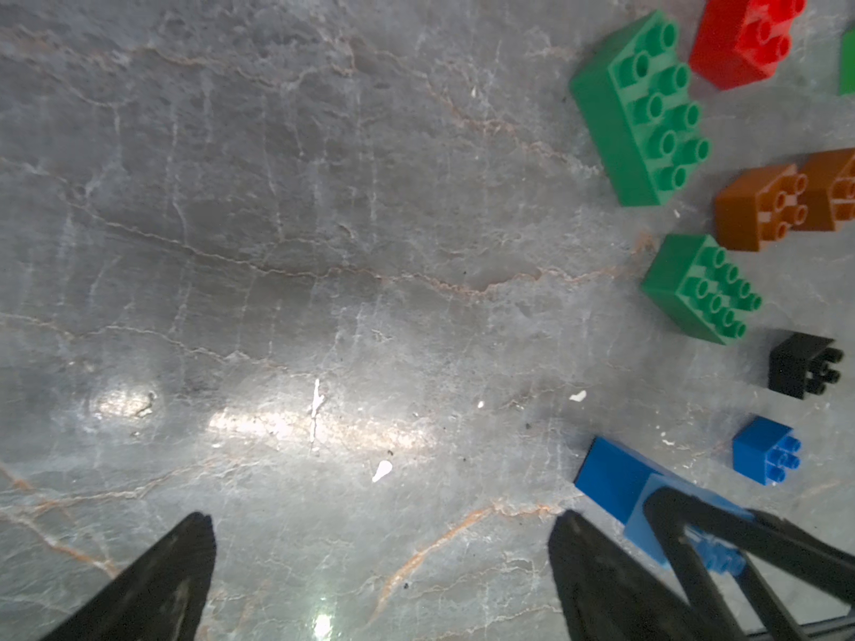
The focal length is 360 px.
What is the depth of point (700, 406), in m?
0.241
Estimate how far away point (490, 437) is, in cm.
18.2
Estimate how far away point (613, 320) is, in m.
0.192
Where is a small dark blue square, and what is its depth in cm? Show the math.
Location: (764, 449)
Edge pixels: (752, 479), (780, 424)
Size in pixels = √((780 − 752)² + (479 − 424)²) = 62 px
Physical size ≈ 4.3 cm
Distance = focal length × physical size ÷ size in pixels = 360 × 4.3 ÷ 62 = 25.0 cm
